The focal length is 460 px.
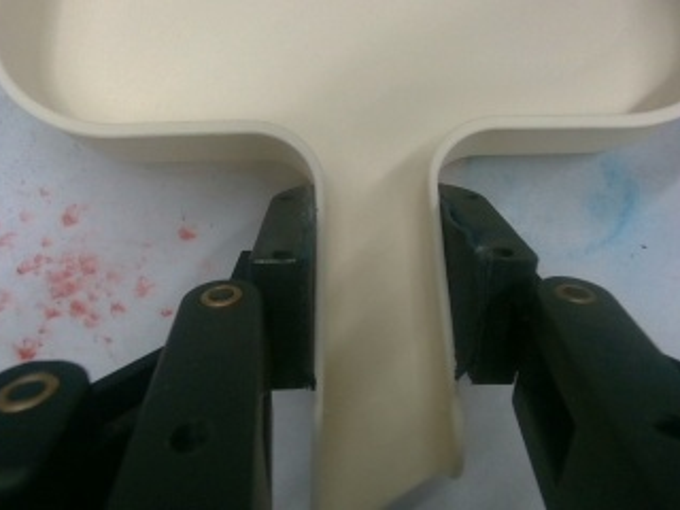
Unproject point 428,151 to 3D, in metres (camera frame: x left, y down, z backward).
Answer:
(-0.021, -0.025, -0.110)

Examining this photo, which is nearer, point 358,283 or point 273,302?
point 273,302

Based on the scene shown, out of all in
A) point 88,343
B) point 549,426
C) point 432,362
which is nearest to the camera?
point 549,426

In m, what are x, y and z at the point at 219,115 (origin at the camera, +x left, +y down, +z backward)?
(0.029, -0.034, -0.112)

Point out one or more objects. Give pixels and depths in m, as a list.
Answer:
- dustpan handle [379,351]: 0.102 m

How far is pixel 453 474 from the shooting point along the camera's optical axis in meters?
0.094

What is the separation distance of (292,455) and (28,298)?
8.1 cm

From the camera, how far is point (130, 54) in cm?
11.7

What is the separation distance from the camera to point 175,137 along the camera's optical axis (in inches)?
3.61

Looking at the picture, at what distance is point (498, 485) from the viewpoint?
11.0 centimetres

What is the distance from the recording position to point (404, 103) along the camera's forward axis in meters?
0.113

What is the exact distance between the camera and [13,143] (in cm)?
13.1

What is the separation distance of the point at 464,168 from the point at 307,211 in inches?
1.85

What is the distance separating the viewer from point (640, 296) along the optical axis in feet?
0.380

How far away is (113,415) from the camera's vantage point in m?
0.061

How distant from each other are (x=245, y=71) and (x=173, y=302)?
62 millimetres

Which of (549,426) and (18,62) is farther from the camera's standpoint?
(18,62)
